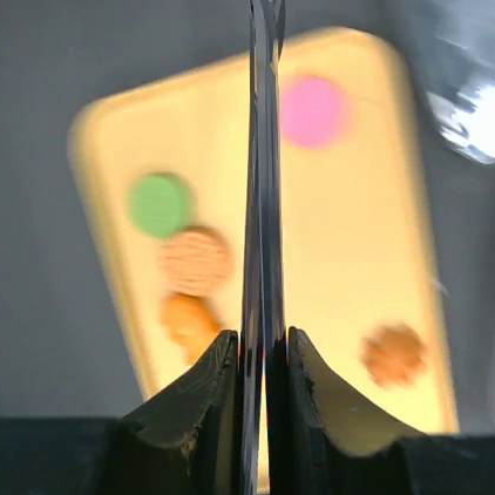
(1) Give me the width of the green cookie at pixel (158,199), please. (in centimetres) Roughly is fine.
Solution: 5
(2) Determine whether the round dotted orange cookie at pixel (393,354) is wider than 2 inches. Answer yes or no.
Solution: no
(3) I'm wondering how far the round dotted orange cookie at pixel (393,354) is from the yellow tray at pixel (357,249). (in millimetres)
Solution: 77
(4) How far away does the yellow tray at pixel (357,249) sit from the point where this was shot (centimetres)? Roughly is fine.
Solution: 31
